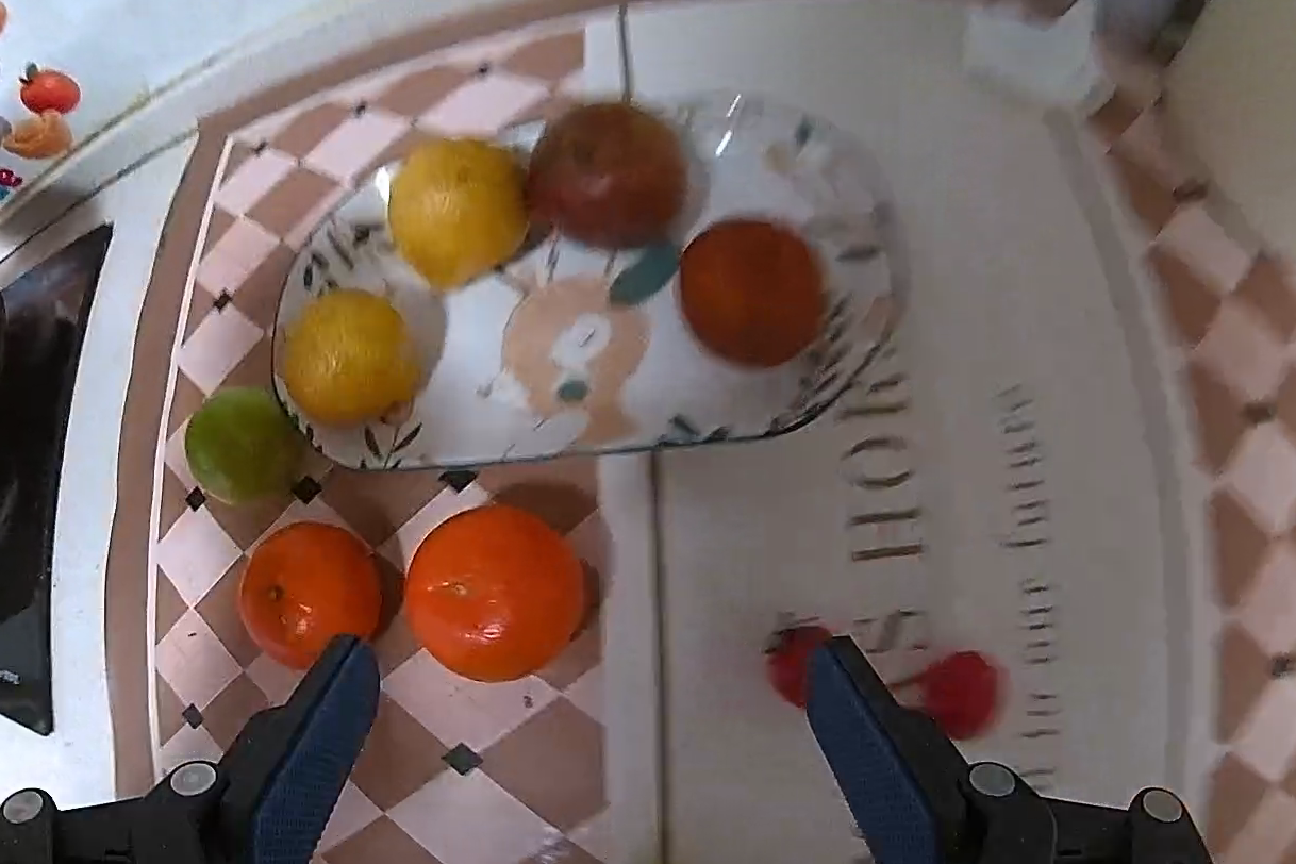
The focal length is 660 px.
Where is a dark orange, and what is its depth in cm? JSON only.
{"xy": [496, 599], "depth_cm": 21.2}
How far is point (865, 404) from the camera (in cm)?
24.0
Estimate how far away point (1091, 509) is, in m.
0.206
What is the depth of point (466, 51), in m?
0.336
